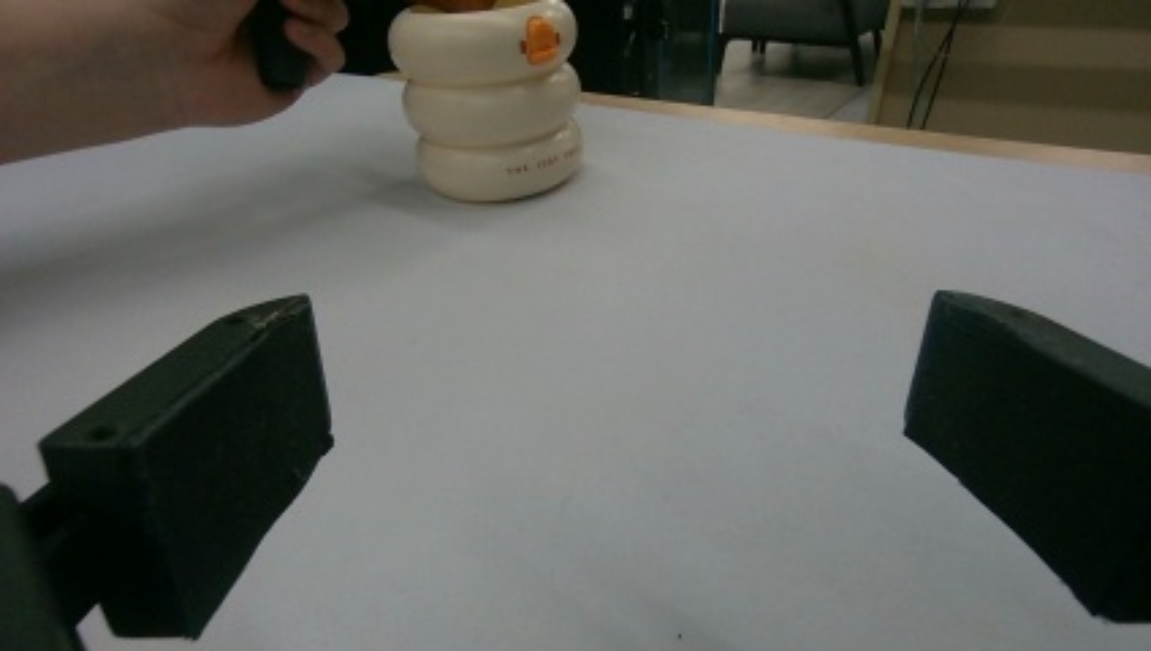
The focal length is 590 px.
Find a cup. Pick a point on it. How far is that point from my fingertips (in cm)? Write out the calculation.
Where the fingertips would meet: pixel (621, 359), depth: about 11.2 cm
Cup: pixel (498, 115), depth: about 31.1 cm
Forward = object depth - fingertip depth = 31.1 - 11.2 = 19.9 cm
Right of the fingertips: about -4.9 cm
Down from the fingertips: about -11.7 cm
Straight-line distance = sqrt(forward^2 + right^2 + down^2) = sqrt(19.9^2 + (-4.9)^2 + (-11.7)^2) = 23.6 cm
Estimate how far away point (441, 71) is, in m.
0.299
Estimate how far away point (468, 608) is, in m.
0.144
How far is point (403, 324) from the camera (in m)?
0.249
